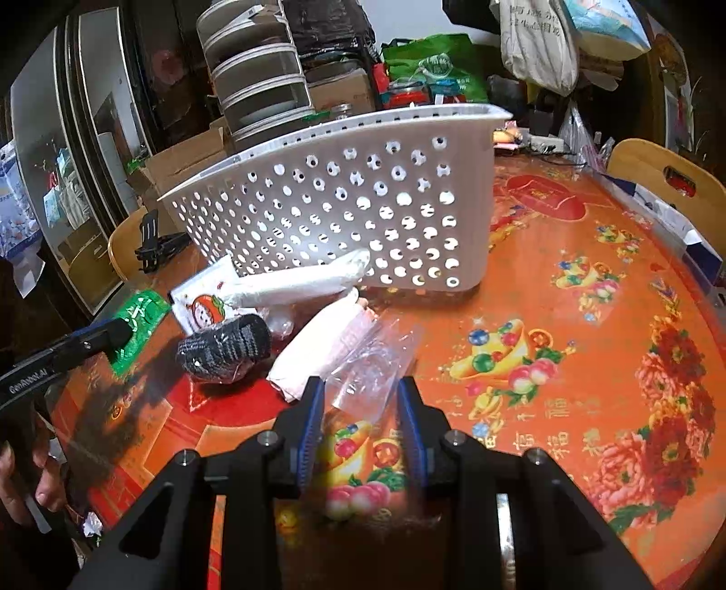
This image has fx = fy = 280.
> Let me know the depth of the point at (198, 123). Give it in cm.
89.3 centimetres
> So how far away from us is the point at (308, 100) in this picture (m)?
0.566 metres
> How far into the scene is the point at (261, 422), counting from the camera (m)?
0.156 metres
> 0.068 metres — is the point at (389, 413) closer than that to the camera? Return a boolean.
False
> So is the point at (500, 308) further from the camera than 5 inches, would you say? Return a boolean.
True
